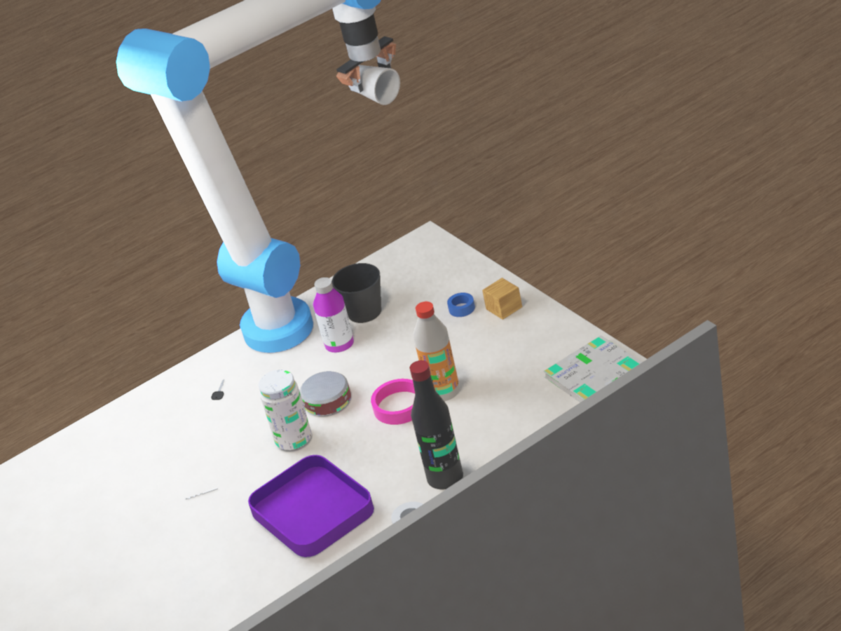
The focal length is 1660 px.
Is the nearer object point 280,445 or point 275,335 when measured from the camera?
point 280,445

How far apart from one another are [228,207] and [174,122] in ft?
0.639

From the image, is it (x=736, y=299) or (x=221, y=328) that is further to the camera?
(x=221, y=328)

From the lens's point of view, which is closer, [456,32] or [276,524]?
[276,524]

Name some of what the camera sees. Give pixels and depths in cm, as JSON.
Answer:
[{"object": "cube", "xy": [502, 298], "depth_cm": 292.4}, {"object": "key", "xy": [219, 392], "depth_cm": 292.6}]

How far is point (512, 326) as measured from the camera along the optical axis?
9.610 feet

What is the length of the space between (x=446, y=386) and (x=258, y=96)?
2.762 metres

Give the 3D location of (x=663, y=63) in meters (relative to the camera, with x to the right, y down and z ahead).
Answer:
(0.740, -0.768, 5.060)

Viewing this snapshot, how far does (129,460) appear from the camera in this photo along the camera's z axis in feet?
9.281

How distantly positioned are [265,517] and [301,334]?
0.445 m

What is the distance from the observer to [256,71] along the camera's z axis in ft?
18.036

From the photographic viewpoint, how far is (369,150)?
16.310 feet

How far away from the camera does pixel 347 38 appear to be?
3.005m

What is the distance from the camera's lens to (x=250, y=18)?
2.734 meters

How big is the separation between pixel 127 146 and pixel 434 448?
293.4 centimetres

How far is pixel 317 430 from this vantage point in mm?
2802

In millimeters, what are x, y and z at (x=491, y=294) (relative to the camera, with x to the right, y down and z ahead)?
(126, -38, 2936)

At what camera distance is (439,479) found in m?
2.621
